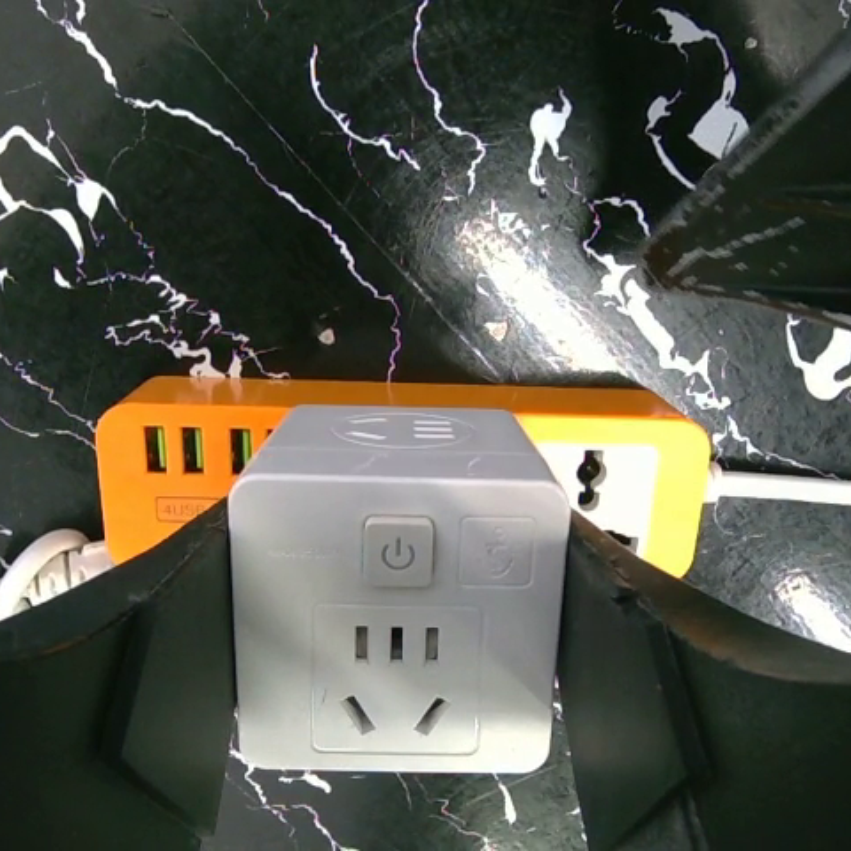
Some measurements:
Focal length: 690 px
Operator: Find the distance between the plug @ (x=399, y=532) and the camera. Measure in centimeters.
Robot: 11.7
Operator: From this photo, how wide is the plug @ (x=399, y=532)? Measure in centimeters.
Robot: 5.7
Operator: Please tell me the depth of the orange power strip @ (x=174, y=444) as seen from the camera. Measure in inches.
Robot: 6.9
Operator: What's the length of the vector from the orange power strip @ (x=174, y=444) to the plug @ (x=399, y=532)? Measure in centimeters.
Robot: 8.3
